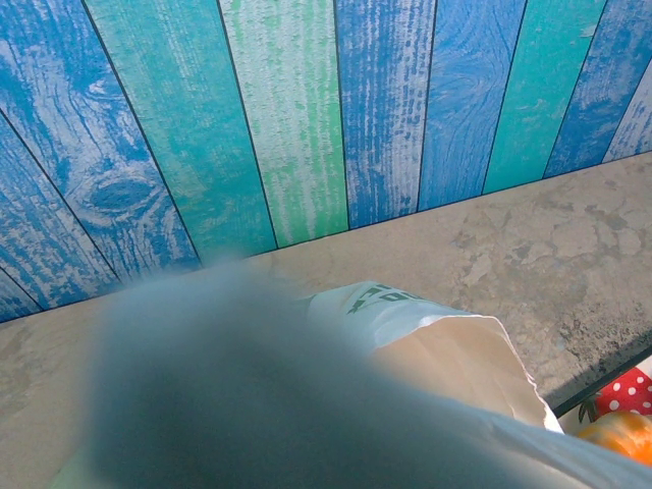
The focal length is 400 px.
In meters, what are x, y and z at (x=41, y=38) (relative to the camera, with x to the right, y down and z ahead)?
(-0.215, -0.155, 0.295)

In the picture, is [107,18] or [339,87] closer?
[107,18]

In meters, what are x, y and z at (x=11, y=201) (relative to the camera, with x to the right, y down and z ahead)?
(-0.298, -0.041, 0.370)

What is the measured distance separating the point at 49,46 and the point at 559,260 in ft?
1.694

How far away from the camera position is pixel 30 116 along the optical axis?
1.076 feet

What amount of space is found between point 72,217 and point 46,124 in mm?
100

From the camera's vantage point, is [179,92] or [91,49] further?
[179,92]

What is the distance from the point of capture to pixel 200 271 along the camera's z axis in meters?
0.489

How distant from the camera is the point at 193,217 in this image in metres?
0.440

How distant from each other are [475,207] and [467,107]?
0.413 feet

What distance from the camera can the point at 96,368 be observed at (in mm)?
388

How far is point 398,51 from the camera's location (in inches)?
14.88

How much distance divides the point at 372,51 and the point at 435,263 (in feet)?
0.756

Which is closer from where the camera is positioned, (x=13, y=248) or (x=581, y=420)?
(x=581, y=420)

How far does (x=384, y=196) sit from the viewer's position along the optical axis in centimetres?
49.5

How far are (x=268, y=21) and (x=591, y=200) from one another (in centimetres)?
43.6

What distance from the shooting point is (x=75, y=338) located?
0.416m

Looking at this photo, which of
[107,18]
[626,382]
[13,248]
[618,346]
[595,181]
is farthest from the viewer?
[595,181]

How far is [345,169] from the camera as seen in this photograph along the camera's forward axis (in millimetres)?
454

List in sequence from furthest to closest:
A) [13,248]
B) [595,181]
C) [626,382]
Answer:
1. [595,181]
2. [13,248]
3. [626,382]

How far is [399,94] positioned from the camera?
40.9 centimetres

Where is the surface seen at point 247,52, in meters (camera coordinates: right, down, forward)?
(-0.070, -0.167, 0.343)

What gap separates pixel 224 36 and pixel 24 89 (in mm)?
164
